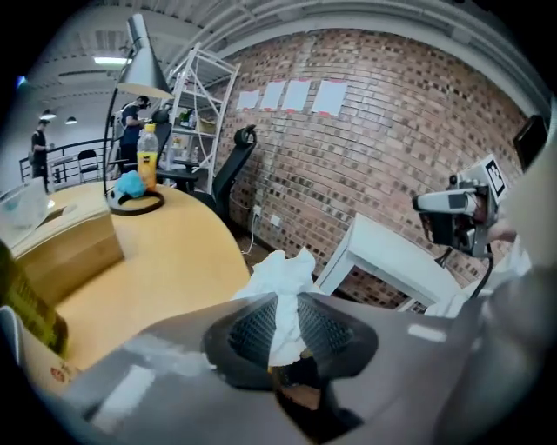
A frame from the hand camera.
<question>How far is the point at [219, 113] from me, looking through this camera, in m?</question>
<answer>1.252 m</answer>
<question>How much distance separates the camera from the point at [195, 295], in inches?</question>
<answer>5.5 in</answer>
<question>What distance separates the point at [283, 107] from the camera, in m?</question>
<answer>0.923 m</answer>
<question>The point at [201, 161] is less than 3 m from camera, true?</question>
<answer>yes</answer>
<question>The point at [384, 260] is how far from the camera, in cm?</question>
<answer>35.4 cm</answer>
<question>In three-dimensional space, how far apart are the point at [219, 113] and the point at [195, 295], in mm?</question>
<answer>2003 mm</answer>
